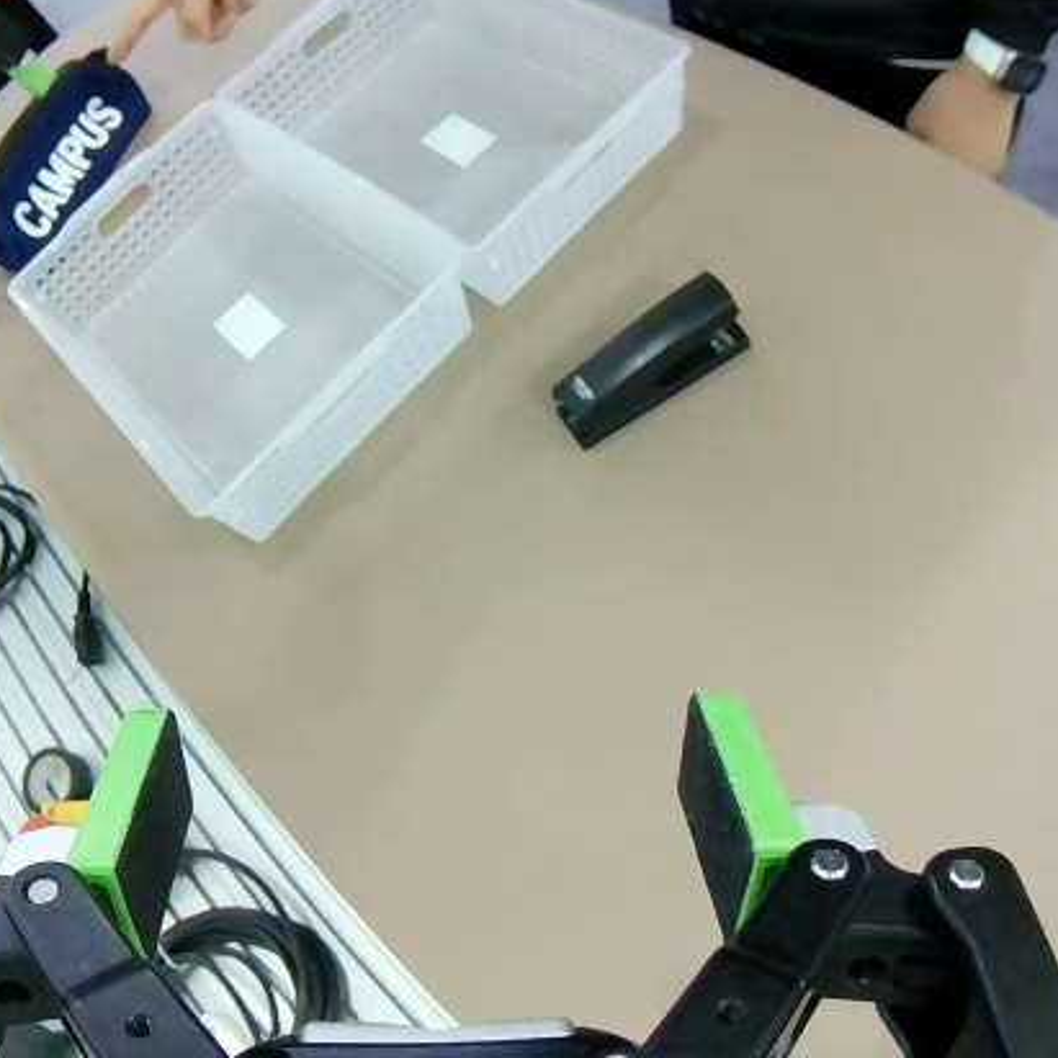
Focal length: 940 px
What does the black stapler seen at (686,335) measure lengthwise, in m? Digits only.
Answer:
0.116
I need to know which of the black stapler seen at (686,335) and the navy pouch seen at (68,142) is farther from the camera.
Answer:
navy pouch
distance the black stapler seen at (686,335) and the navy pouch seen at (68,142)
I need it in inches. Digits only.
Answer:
22.4
